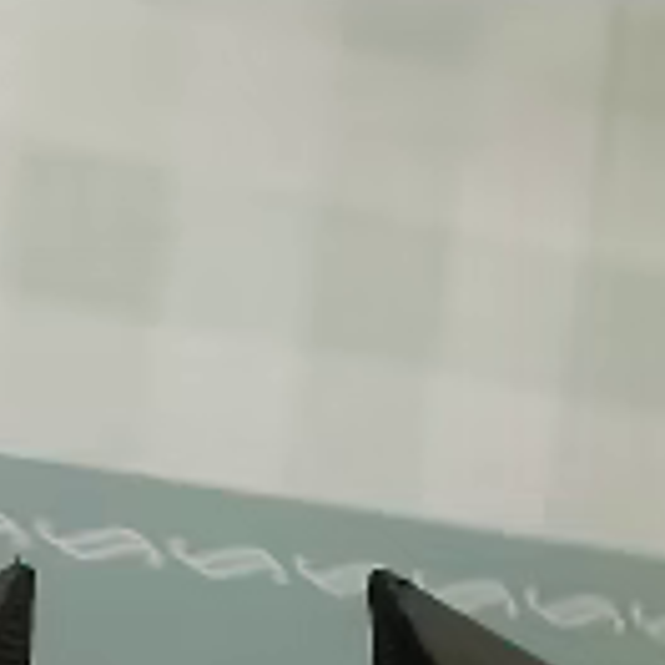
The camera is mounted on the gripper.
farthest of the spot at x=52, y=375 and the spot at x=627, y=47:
the spot at x=627, y=47
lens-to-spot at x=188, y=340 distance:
304 mm
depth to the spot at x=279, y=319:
311 mm
